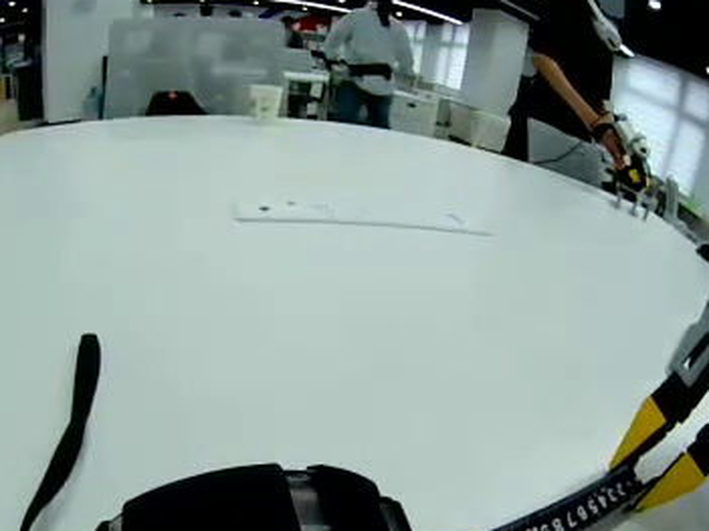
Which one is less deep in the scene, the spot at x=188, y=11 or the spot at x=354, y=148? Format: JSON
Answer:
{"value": "spot at x=354, y=148"}
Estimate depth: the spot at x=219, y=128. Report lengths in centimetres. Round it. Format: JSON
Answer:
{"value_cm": 80}
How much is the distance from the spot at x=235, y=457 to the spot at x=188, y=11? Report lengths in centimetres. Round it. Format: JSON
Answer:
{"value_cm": 651}
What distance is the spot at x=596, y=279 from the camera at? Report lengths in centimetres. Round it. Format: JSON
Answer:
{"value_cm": 51}
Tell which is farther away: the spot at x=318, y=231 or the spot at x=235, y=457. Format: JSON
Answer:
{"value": "spot at x=318, y=231"}
